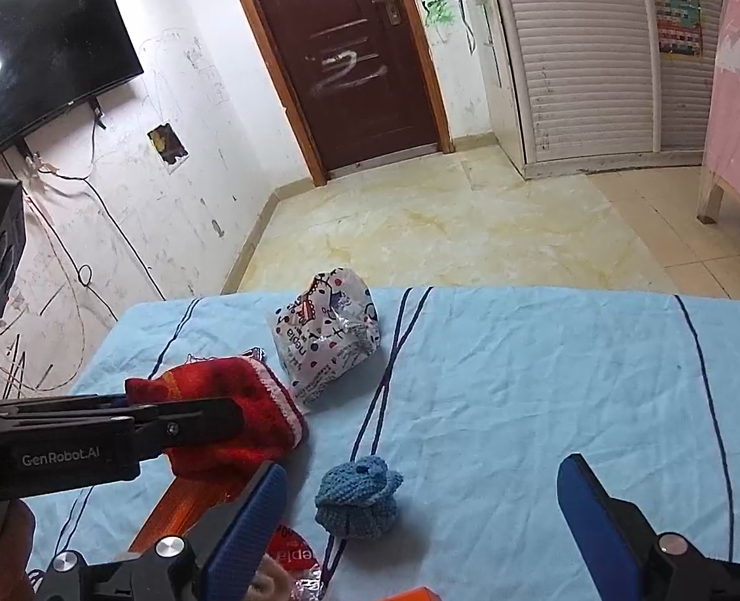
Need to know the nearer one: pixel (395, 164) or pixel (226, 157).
Pixel (226, 157)
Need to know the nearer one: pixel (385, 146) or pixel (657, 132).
Pixel (657, 132)
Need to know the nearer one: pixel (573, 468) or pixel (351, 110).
Pixel (573, 468)
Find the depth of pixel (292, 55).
Roughly 203 cm
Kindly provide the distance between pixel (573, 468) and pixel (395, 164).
Roughly 250 cm
